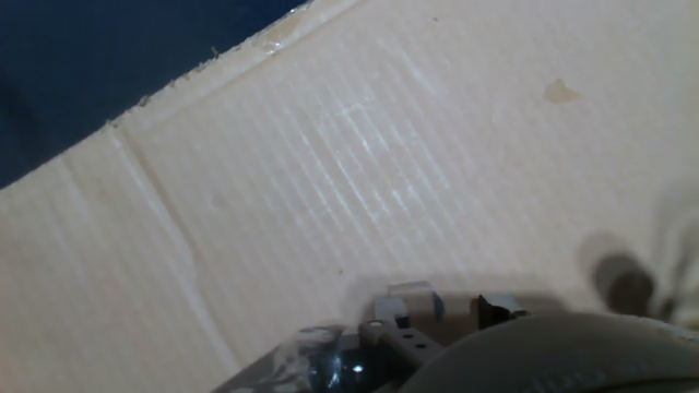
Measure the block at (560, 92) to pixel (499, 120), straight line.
roughly 1.3 in
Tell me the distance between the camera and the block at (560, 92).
roughly 9.5 in
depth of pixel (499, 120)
roughly 9.5 in
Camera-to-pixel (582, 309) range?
roughly 9.2 in
